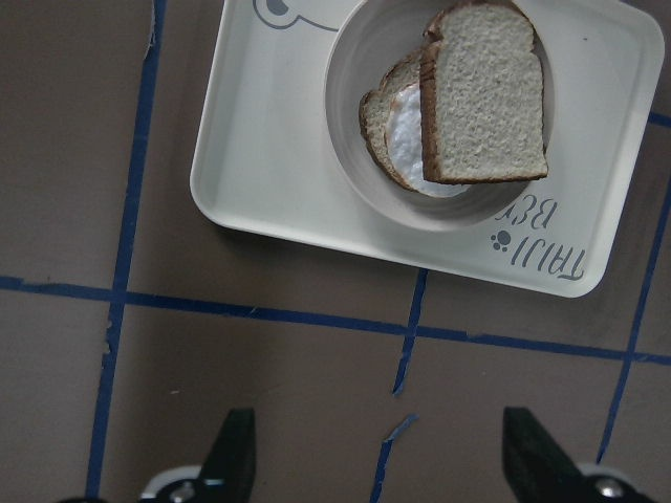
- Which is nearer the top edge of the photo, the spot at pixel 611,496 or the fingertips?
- The fingertips
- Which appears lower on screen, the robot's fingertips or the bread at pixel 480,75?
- The robot's fingertips
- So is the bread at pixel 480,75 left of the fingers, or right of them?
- Right
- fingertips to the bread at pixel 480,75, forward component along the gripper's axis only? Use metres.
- 0.204 metres
